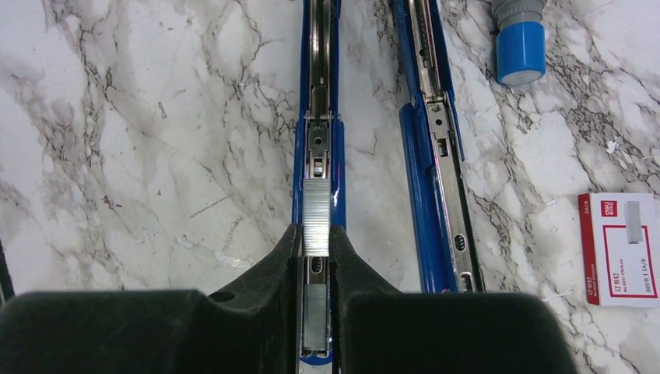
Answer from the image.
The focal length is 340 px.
measured depth of the opened stapler near (318, 93): 20.3 centimetres
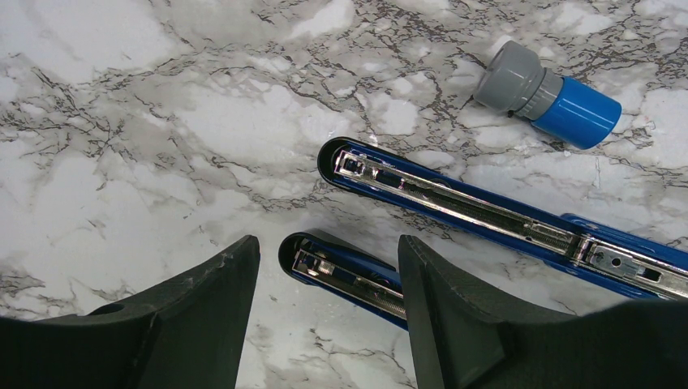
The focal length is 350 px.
measured depth of the grey cylinder near (552, 92): 16.8 centimetres
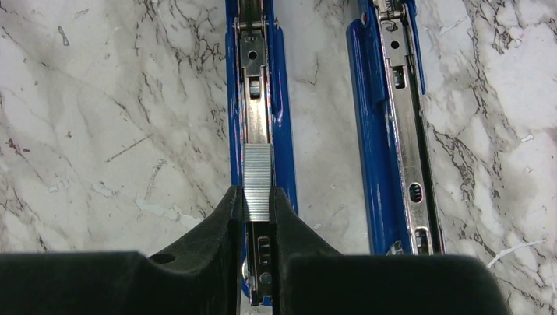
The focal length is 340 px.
measured depth of the table near (57, 117): 19.3 centimetres
